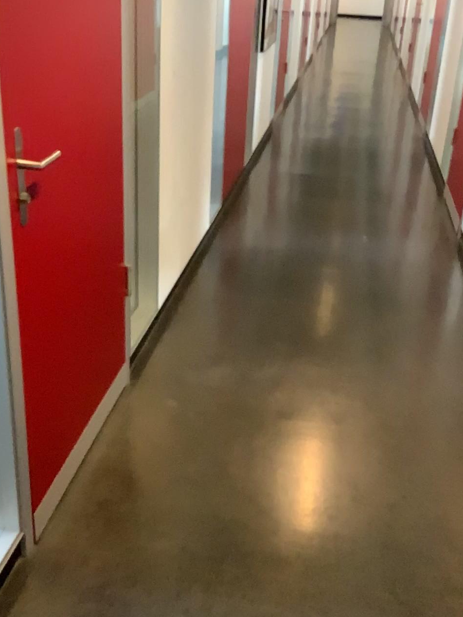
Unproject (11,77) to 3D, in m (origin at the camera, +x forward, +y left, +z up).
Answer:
(1.78, 0.50, 0.52)

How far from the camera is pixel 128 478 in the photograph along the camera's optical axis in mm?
2504

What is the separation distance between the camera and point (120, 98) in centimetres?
257

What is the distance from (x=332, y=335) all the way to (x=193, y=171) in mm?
1137

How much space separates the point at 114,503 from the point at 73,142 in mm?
1081

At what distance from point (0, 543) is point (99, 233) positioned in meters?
0.93

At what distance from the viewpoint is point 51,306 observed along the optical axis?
2.18 metres

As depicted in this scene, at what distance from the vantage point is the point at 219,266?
14.2 ft

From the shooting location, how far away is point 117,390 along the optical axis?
291 centimetres

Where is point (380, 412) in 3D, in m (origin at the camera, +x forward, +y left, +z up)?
(2.97, -0.57, -0.40)

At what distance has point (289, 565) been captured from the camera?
7.09ft

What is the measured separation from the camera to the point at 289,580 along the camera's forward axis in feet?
6.92

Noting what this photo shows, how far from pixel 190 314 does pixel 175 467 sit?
1258mm

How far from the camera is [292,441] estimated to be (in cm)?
275

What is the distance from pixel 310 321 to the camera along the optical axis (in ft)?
12.2

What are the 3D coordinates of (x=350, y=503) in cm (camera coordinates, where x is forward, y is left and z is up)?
(244, -37, -61)

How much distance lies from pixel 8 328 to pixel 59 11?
2.59 feet
